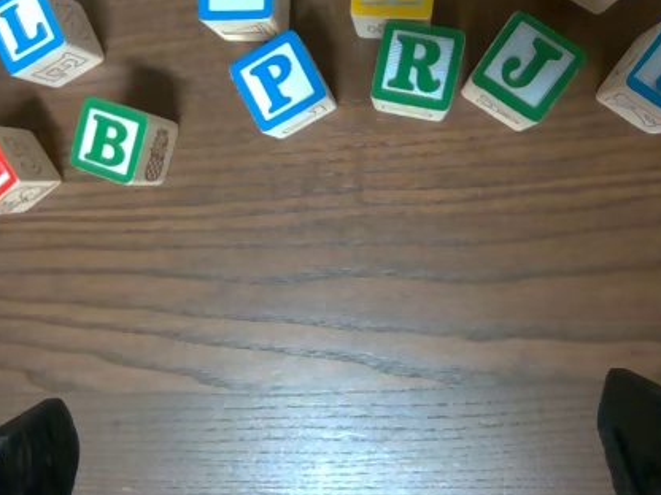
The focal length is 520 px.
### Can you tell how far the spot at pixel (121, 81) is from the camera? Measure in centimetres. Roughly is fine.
24 cm.

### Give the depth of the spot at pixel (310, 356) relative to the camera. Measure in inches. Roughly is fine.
9 in.

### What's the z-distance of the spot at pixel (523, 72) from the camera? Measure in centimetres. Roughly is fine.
18 cm.

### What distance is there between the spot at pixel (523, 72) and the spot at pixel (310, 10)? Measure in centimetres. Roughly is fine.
9 cm.

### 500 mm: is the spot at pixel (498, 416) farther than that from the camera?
No.

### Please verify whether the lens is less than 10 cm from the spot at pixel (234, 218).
No.

